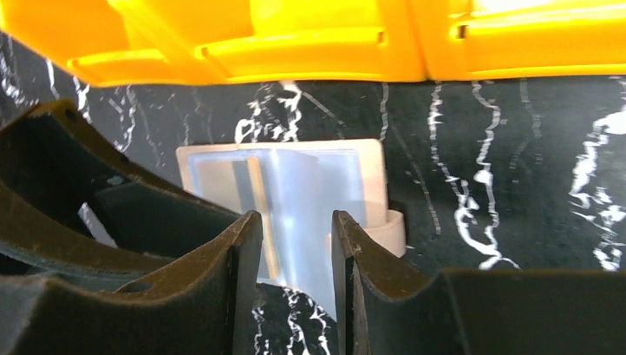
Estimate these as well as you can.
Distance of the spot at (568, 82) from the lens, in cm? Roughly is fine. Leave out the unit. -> 15
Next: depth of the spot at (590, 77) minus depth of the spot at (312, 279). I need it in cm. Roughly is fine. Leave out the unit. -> -10
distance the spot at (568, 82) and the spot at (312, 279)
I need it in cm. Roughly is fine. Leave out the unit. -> 18
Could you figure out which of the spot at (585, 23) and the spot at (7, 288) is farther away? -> spot at (585, 23)
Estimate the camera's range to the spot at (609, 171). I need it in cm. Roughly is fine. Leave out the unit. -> 16
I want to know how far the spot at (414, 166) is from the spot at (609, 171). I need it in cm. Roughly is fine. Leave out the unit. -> 8
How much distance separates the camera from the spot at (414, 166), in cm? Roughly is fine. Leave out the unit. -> 20
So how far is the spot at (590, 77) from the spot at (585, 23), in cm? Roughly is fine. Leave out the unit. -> 5
